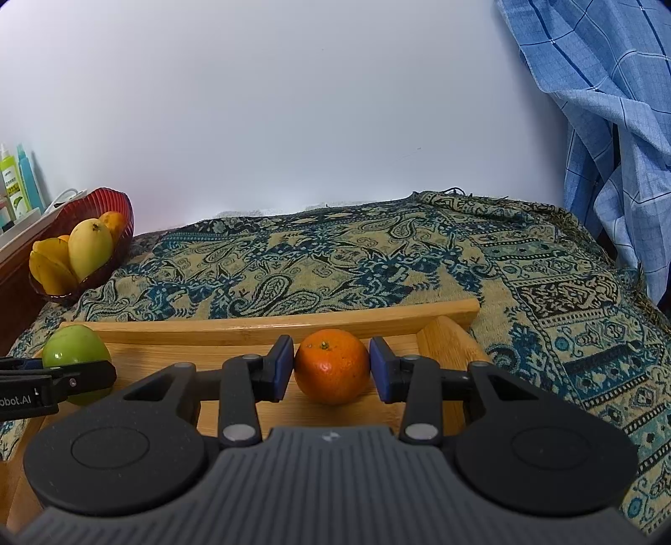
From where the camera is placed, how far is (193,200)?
55.6cm

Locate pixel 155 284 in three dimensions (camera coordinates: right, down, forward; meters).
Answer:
(-0.198, 0.018, 0.310)

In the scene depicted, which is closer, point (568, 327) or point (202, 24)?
point (568, 327)

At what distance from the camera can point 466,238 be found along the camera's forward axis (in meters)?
0.32

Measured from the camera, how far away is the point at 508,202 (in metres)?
0.39

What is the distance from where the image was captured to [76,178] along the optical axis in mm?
527

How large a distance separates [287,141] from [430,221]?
0.922ft

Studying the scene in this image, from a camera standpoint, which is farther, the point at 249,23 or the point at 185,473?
the point at 249,23

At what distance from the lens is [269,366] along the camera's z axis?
0.10 m

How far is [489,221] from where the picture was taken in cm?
35.7

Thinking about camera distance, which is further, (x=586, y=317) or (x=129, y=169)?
(x=129, y=169)

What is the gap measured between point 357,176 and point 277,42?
27.0 cm

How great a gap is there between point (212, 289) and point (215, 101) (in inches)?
14.01

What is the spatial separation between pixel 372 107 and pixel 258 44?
0.723 ft

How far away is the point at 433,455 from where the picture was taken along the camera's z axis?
0.05 metres

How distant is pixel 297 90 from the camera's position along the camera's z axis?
0.45m

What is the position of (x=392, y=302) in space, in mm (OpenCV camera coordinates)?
(48, 28, 245)

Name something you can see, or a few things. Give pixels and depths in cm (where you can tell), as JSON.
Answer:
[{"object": "blue checked cloth", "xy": [609, 126]}, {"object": "paisley cloth", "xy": [336, 260], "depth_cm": 31.4}, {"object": "orange", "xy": [332, 365], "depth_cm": 13.5}]
